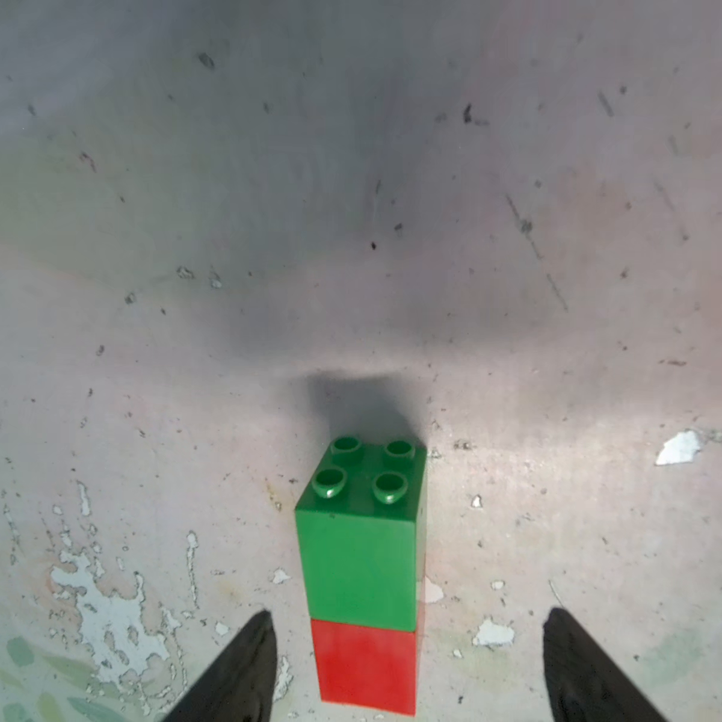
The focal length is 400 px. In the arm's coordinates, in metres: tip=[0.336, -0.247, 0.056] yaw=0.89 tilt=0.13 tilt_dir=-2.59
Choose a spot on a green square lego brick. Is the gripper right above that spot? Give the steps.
Green square lego brick: at (357, 536)
Spot straight below the gripper: (414, 582)
Gap right in the picture ~ -0.014 m
Gap up in the picture ~ 0.013 m
Picture right, in the arm's axes = (cos(yaw), sin(yaw)) = (cos(0.89), sin(0.89)) = (0.629, 0.777)
Picture up, in the arm's axes = (-sin(yaw), cos(yaw)) = (-0.777, 0.629)
Move = gap right * picture right + gap up * picture up = -0.014 * (0.629, 0.777) + 0.013 * (-0.777, 0.629) = (-0.019, -0.003) m
New position = tip + move = (0.336, -0.247) + (-0.019, -0.003) = (0.317, -0.250) m
Length of the move = sqrt((-0.019)**2 + (-0.003)**2) = 0.019 m
Lined up (within 0.02 m)? 0.019 < 0.02, so yes
